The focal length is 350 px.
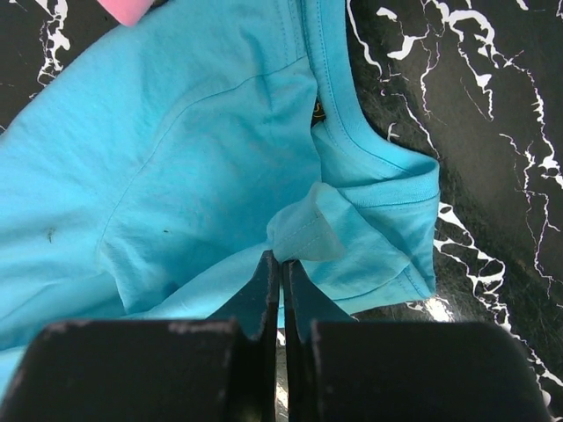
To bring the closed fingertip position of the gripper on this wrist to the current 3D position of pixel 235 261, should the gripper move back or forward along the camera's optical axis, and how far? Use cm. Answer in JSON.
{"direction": "forward", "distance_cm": 7.1}

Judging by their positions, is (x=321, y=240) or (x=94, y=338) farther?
(x=321, y=240)

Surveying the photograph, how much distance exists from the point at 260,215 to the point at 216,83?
0.088 meters

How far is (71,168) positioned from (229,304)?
197mm

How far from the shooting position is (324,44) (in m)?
0.190

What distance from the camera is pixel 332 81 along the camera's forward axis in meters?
0.193

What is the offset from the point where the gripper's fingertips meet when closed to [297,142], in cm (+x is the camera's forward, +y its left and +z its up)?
(6.0, -0.9, 6.3)

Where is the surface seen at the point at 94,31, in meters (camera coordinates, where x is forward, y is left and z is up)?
(0.200, 0.112, 0.108)

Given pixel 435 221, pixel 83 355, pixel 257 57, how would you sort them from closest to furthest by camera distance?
pixel 83 355 < pixel 257 57 < pixel 435 221

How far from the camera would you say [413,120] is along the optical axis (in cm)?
20.9

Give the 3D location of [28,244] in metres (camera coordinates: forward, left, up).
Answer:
(0.250, 0.188, -0.022)

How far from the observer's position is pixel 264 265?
12.6 centimetres

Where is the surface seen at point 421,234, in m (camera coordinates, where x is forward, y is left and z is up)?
(0.230, -0.091, -0.013)

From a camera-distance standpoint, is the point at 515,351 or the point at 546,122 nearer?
the point at 515,351

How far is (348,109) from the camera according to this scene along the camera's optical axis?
19.2 cm

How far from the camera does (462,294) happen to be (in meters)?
0.259

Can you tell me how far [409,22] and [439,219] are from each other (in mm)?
124

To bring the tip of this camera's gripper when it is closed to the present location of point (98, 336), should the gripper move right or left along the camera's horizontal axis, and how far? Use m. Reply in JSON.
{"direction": "left", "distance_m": 0.016}

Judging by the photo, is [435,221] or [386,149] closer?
[386,149]

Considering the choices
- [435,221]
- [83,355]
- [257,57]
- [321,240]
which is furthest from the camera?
[435,221]

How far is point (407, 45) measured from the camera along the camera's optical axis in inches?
7.56

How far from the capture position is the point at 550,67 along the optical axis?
0.631 feet

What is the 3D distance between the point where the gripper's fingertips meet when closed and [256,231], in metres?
0.094

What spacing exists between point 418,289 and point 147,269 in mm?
190

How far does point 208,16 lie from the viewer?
183 millimetres

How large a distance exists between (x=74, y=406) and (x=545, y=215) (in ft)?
0.913

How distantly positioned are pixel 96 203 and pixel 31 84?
8.3 centimetres
